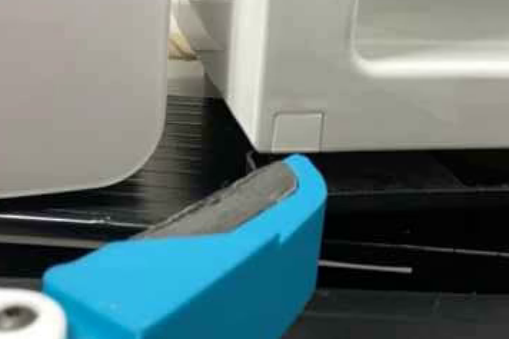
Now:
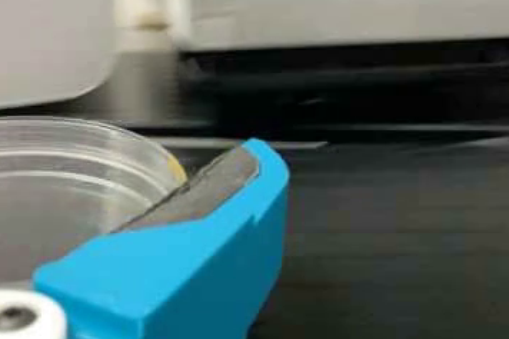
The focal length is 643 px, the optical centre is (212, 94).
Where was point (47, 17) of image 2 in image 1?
[81, 95]
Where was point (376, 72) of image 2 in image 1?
[493, 188]
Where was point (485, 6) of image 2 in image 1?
out of view
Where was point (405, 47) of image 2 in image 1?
out of view
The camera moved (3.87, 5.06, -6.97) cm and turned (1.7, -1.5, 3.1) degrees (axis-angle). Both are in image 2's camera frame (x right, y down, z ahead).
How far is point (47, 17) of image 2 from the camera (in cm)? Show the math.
Same point in image 1: (81, 95)
Lens distortion: small
Corrected for the turn = (81, 95) rotated by (-1.7, 1.5, -3.1) degrees = (99, 121)
Shift in y = 121 - 17 = 104 px
Pixels from centre = 121 - 94 = 27 px
Depth = (focal length * move down - pixels from centre * move ahead) / shift = (643 * 5.06 - 27 * (-6.97)) / 104 = (3253.58 - (-188.19)) / 104 = 3441.77 / 104 = 33.1 cm
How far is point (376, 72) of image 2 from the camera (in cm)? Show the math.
Same point in image 1: (493, 188)
Lens distortion: small
Corrected for the turn = (493, 188) rotated by (-1.7, 1.5, -3.1) degrees = (520, 193)
Shift in x = 520 - 376 = 144 px
Pixels from centre = 520 - 212 = 308 px
Depth = (focal length * move right - pixels from centre * move ahead) / shift = (643 * 3.87 - 308 * (-6.97)) / 144 = (2488.41 - (-2146.76)) / 144 = 4635.17 / 144 = 32.2 cm
